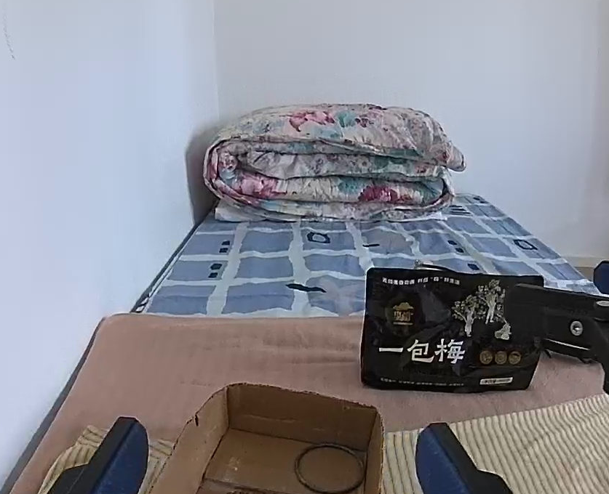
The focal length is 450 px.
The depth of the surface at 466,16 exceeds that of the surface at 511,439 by 108.8 centimeters.
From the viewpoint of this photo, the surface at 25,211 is 45.4 centimeters away.
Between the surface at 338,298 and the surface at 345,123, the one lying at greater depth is the surface at 345,123.
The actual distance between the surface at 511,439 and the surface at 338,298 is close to 42.8 centimeters.
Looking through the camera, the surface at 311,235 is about 117.2 centimeters away.
